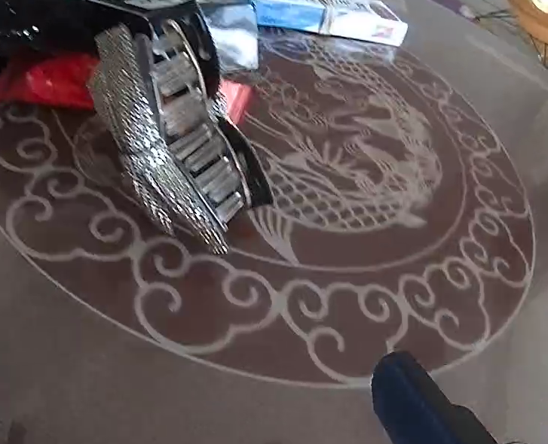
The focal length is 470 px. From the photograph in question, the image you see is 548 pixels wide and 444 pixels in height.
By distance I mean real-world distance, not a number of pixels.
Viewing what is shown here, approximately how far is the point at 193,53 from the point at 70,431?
0.497 feet

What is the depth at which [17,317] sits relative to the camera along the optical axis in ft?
0.474

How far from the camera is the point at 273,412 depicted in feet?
0.500

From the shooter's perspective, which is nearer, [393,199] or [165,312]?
[165,312]

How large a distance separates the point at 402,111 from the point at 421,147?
3.7 cm

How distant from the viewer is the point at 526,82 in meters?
0.439

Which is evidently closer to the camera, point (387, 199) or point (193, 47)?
point (193, 47)

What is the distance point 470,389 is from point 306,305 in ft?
0.278

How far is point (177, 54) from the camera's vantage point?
0.174 meters

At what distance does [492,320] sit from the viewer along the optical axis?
20.9 centimetres

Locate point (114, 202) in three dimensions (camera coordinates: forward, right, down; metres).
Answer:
(0.189, -0.068, -0.009)

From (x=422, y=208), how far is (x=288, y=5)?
0.587 feet

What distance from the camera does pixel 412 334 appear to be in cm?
19.0

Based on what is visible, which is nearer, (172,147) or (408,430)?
(408,430)

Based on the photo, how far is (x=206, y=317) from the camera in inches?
6.63

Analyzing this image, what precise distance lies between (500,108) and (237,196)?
290mm

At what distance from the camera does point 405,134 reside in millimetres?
286

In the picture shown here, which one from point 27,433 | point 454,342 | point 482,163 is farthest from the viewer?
point 482,163

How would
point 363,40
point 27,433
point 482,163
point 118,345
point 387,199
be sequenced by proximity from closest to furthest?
1. point 27,433
2. point 118,345
3. point 387,199
4. point 482,163
5. point 363,40

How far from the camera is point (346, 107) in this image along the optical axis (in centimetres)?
28.4

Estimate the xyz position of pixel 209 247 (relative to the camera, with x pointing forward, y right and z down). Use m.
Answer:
(0.188, -0.026, 0.011)

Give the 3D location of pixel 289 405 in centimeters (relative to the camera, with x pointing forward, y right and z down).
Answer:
(15.5, 0.7, 6.5)
